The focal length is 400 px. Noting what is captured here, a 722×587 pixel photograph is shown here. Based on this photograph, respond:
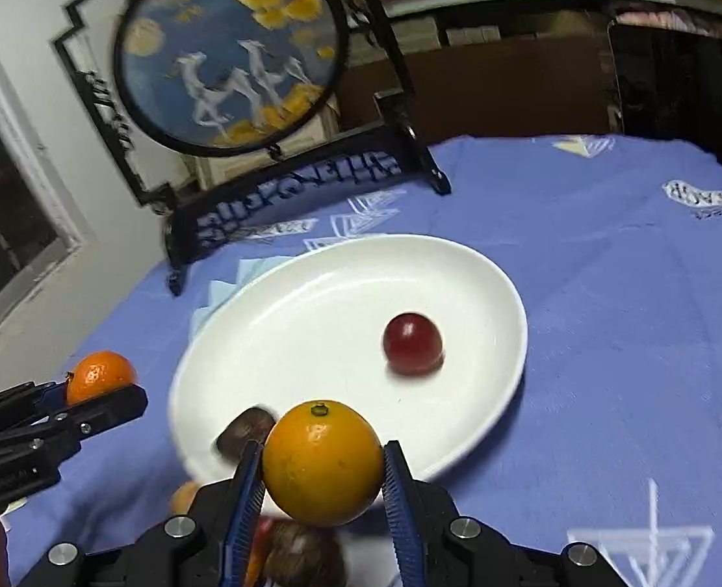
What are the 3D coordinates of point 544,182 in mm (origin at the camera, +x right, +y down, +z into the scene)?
(226, -142, 443)

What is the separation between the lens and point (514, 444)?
204mm

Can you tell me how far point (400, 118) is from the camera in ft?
1.66

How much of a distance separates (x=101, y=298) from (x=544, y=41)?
163.2 centimetres

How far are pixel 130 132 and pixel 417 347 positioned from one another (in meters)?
0.48

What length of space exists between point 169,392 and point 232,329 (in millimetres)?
87

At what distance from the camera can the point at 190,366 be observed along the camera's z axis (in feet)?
0.97

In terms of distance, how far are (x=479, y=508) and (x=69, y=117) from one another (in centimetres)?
157.4

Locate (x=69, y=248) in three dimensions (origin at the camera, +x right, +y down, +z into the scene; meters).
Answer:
(-1.051, -0.205, 1.175)

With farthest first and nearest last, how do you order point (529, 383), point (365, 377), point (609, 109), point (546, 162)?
1. point (609, 109)
2. point (546, 162)
3. point (365, 377)
4. point (529, 383)

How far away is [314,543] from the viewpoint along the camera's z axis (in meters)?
0.16

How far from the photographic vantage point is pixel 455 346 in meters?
0.27

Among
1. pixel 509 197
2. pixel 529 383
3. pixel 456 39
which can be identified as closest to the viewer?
pixel 529 383

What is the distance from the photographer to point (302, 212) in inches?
22.28

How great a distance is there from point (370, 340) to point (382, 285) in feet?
0.20

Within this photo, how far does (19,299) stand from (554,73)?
1.79m

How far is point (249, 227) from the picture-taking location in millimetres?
559

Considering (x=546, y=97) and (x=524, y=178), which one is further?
(x=546, y=97)

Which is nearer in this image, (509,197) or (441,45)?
(509,197)

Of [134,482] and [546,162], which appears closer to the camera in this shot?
[134,482]

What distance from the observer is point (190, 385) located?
0.923 feet

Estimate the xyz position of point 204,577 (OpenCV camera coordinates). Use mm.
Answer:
(-27, 49, 53)

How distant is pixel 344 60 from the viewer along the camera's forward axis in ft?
1.49
